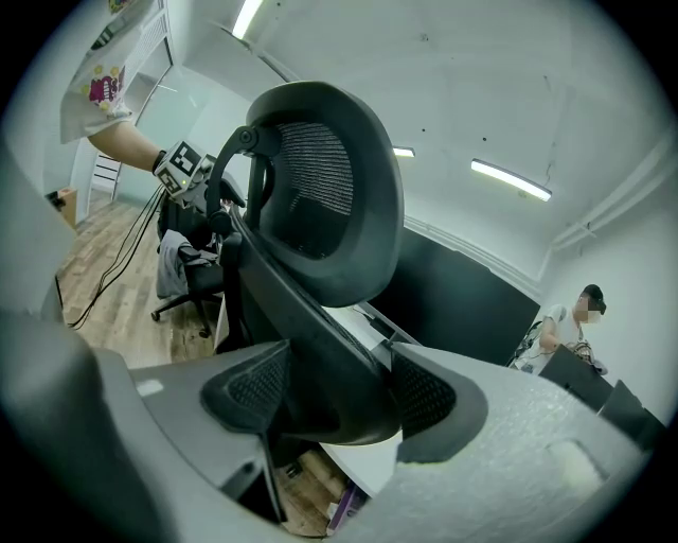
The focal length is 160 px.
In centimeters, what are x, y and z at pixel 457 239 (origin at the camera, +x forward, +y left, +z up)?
(251.0, -212.6, 49.5)

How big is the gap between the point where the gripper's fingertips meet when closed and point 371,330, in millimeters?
624

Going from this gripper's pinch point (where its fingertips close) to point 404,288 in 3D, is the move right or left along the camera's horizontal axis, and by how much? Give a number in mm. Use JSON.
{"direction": "right", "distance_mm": 219}

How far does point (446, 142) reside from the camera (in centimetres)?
194.1

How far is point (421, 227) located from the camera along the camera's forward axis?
3.02 meters

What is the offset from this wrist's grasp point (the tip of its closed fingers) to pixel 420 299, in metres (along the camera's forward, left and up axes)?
(0.363, -0.260, -0.052)

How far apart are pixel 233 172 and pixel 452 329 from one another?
340.6 cm

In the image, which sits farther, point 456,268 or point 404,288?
point 404,288

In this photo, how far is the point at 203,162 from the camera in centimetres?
21.9

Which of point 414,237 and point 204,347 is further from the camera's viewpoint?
point 204,347

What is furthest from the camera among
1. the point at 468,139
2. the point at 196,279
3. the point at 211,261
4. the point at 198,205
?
the point at 468,139

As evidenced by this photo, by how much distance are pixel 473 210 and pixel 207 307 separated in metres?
3.90

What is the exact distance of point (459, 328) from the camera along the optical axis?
15.34 inches

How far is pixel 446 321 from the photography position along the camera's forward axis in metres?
0.41

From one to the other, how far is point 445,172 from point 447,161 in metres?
0.25

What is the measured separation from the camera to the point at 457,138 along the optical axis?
1.73 meters

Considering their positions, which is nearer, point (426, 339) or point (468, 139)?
point (426, 339)

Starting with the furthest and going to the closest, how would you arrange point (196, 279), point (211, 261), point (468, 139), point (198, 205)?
point (468, 139) > point (211, 261) > point (196, 279) > point (198, 205)

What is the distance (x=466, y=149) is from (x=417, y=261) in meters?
2.83

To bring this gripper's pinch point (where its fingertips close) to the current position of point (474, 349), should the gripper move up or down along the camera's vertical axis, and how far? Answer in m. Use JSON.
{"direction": "down", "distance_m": 0.188}

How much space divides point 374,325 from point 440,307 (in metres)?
0.35

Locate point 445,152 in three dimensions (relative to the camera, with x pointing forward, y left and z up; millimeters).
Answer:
(2134, -1833, 1986)

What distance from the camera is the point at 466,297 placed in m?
0.39

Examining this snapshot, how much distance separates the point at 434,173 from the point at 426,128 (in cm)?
97.5

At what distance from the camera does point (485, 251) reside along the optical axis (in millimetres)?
2155

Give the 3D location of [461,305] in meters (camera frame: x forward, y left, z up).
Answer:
(0.397, -0.356, -0.116)

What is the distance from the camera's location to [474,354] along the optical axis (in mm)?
351
